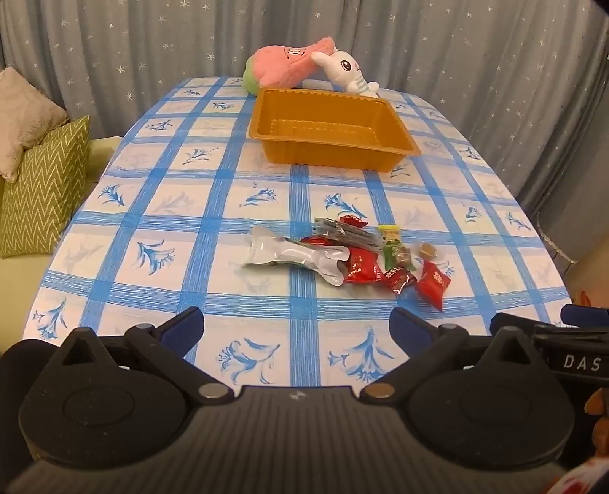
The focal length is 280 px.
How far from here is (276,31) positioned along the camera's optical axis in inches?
29.38

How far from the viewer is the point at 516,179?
1.020 metres

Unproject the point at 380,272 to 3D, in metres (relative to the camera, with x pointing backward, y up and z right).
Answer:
(-0.284, -0.033, 0.085)

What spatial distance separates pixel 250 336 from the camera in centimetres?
25.9

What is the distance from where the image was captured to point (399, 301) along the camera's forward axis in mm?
298

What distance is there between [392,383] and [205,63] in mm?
977

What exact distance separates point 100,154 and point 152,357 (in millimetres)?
1043

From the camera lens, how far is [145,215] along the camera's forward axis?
13.77 inches

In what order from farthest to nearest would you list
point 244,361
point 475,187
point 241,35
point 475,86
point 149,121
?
point 475,86, point 241,35, point 149,121, point 475,187, point 244,361

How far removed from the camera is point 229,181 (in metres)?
0.411

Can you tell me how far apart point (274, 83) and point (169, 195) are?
0.363m

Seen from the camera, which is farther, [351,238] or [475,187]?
[475,187]

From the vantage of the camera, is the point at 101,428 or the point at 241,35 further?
the point at 241,35

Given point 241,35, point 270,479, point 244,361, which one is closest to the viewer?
point 270,479

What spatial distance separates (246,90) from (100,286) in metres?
0.614

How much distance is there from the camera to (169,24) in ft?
2.086

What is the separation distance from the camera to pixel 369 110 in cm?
53.4

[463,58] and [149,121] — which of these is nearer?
[149,121]

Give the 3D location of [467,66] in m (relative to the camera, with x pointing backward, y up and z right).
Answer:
(-0.730, 0.619, 0.606)

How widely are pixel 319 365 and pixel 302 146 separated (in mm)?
304

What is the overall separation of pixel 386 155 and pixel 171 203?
0.333 m

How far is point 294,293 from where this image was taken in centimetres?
29.6

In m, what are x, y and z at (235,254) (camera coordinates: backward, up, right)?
(-0.323, -0.016, -0.071)
